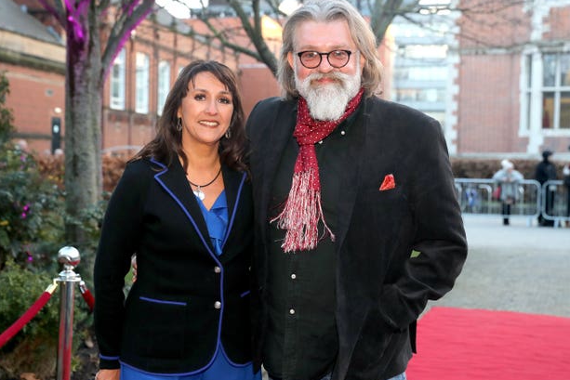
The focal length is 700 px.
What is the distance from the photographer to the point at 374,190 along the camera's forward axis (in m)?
2.50

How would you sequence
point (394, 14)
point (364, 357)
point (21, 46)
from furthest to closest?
1. point (21, 46)
2. point (394, 14)
3. point (364, 357)

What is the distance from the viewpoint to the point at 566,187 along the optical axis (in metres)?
16.9

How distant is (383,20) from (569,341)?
519cm

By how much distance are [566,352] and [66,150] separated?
15.4 ft

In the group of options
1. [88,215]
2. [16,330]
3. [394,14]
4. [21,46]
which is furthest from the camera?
[21,46]

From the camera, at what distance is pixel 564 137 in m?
23.7

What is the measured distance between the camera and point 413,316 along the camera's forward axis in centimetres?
249

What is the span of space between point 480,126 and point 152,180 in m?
24.1

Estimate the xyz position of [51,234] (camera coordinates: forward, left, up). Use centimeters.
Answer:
(682, 226, -43)

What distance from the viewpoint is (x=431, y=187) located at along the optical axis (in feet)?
8.23

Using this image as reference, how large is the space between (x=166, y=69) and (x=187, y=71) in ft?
102

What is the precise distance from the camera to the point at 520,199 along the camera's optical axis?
58.9 ft

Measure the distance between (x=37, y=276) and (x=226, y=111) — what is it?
2922mm

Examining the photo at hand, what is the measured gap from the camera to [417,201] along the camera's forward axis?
2.53 meters

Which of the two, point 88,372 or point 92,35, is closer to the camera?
point 88,372

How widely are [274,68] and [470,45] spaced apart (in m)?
17.3

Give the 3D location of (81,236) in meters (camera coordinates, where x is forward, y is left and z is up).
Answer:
(6.36, 1.84, -0.42)

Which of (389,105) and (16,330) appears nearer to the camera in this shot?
(389,105)

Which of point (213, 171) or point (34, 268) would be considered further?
point (34, 268)

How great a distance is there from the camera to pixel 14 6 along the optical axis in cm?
2551

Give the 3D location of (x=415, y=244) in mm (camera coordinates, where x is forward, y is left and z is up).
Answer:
(2605, -483, -204)

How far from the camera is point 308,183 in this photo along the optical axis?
2.57m
